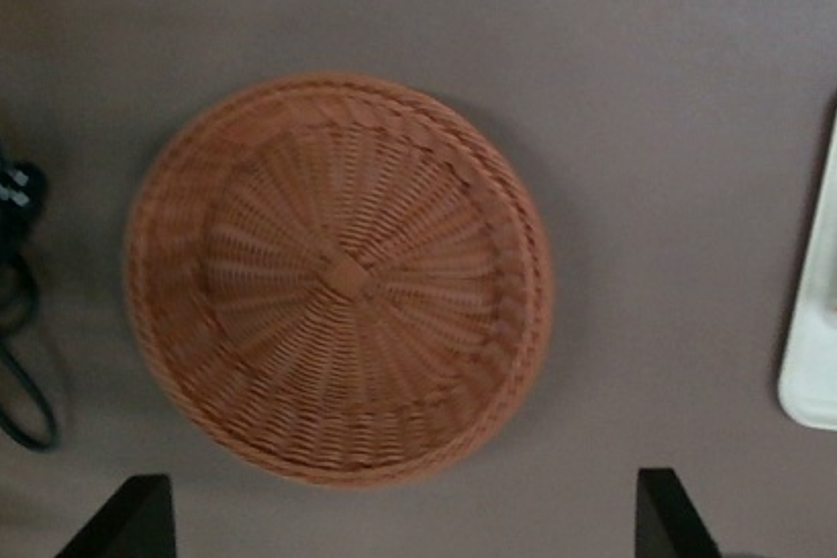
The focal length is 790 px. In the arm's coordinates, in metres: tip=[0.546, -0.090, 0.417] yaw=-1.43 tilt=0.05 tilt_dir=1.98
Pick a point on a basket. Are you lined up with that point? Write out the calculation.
Basket: at (339, 279)
Going straight down, the gripper lands at: (514, 199)
Error right in the picture ≈ -0.128 m
Error up in the picture ≈ -0.066 m
Picture right, in the arm's axes = (cos(yaw), sin(yaw)) = (cos(-1.43), sin(-1.43)) = (0.140, -0.990)
Picture up, in the arm's axes = (-sin(yaw), cos(yaw)) = (0.990, 0.140)
Move = error right × picture right + error up × picture up = -0.128 × (0.140, -0.990) + (-0.066) × (0.990, 0.140) = (-0.083, 0.117) m
Target = tip + move = (0.546, -0.090) + (-0.083, 0.117) = (0.463, 0.027) m
Length of the move = √((-0.083)² + 0.117²) = 0.143 m
Lined up (within 0.02 m)? 0.143 ≥ 0.02, so no
